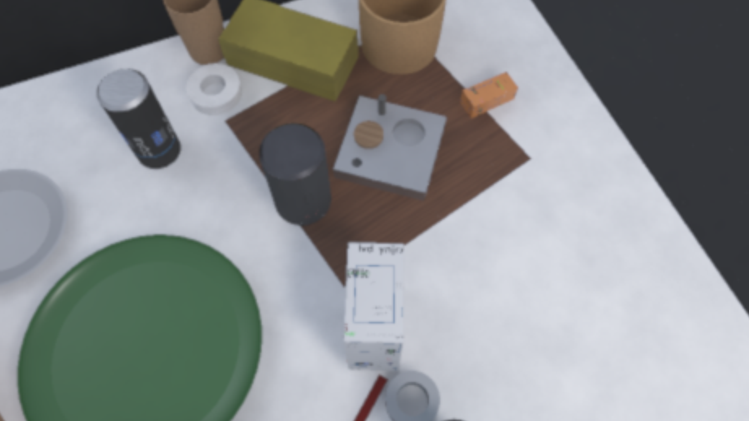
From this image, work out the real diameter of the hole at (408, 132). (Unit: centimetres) 3.9
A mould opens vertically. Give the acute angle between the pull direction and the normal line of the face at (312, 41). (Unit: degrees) 0
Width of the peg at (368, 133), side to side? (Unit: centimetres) 3.6
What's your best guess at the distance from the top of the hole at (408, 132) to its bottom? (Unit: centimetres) 1.1
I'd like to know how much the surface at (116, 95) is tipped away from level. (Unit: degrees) 0
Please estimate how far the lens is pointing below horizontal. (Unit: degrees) 66
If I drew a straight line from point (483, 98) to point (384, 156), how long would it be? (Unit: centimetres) 14.6
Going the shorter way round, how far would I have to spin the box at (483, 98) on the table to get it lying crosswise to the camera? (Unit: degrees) 27
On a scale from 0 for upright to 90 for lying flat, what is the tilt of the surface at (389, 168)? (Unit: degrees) 90
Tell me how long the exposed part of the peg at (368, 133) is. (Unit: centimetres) 0.6
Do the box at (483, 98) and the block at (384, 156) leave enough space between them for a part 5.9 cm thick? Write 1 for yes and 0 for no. 0
